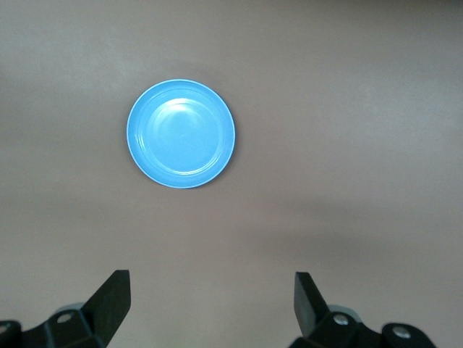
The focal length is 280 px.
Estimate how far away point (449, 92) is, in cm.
53.6
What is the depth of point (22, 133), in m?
0.525
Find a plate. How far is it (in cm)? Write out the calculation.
Pixel: (181, 134)
Edges: (126, 133), (235, 133)
Apparent size = 235 - 126 = 109 px
Physical size ≈ 20.0 cm
Distance from the camera = focal length * physical size / apparent size = 280 * 20.0 / 109 = 51.4 cm
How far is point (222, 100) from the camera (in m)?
0.504
